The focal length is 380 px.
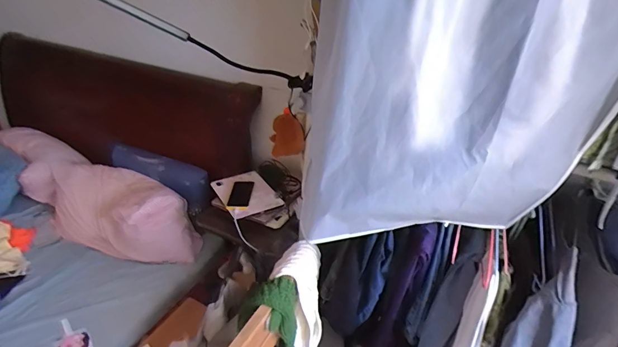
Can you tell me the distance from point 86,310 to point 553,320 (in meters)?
1.39

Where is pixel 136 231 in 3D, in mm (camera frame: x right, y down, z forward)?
(-641, 217, 1401)

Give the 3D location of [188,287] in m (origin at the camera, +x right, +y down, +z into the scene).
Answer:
(-0.465, 0.442, 1.455)

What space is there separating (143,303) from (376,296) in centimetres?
90.1

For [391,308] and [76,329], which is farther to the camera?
[76,329]

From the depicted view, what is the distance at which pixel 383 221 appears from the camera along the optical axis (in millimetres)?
715

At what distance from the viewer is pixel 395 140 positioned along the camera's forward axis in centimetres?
63.8

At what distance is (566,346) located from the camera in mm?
740

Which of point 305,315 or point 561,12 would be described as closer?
point 561,12

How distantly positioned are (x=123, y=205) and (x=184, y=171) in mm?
260

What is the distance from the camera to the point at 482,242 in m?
0.91

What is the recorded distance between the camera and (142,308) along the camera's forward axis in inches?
54.45

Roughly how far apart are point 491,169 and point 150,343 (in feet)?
4.01

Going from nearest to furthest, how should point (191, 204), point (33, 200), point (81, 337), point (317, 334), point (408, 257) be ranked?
point (408, 257), point (317, 334), point (81, 337), point (191, 204), point (33, 200)

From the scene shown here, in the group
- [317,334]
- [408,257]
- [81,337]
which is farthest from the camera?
[81,337]

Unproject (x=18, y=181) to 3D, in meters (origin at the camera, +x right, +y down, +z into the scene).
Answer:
(-1.311, 0.037, 1.700)

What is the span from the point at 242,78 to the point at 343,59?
1.14m

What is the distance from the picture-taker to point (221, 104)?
1.48 metres

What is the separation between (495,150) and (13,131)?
234.5 cm

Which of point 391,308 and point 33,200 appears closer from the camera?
point 391,308

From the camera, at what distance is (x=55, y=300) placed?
130.1cm

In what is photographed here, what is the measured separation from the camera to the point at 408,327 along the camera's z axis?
112.1 centimetres

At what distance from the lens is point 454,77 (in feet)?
1.95
